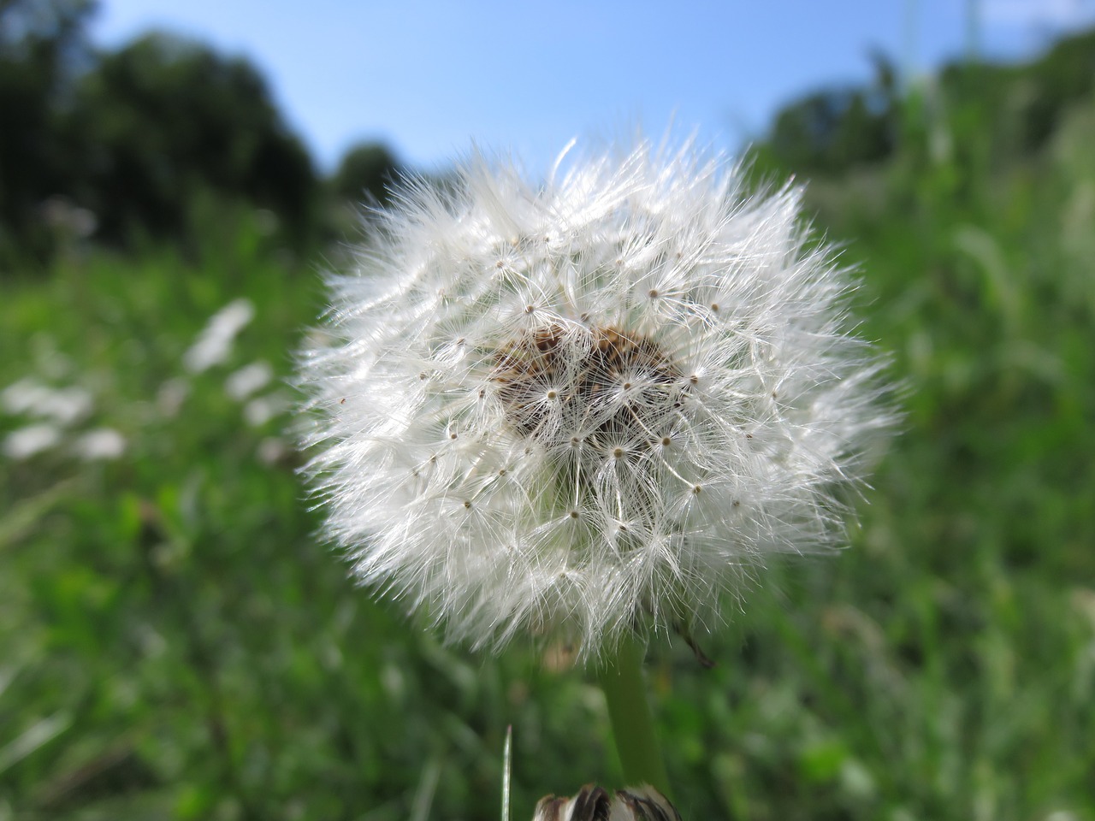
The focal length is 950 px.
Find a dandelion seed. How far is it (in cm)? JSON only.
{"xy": [586, 398], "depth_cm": 7.2}
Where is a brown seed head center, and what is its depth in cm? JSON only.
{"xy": [587, 386], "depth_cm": 7.3}
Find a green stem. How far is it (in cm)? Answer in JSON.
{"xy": [633, 718], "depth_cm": 6.6}
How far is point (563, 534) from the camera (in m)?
0.070
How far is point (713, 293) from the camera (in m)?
0.076
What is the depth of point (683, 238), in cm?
7.8
